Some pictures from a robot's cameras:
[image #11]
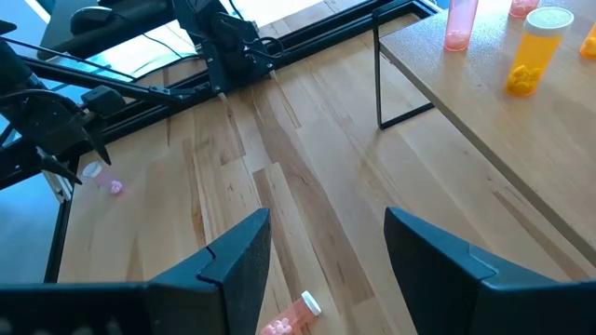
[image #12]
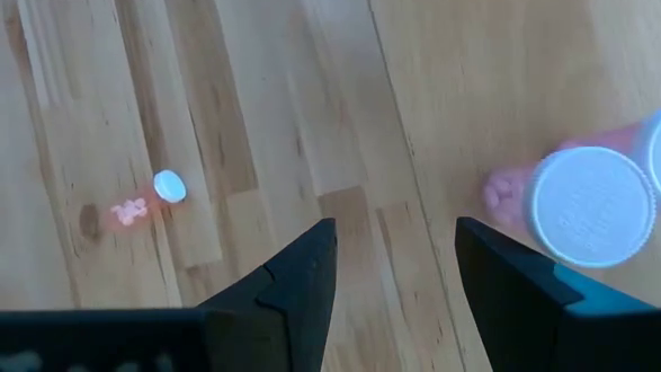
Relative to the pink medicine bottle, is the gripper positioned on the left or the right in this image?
Right.
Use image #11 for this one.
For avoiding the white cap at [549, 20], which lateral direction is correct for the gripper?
Left.
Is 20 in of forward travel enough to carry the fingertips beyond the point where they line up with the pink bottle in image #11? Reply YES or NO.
YES.
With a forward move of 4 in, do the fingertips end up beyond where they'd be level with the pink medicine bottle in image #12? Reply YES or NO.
NO.
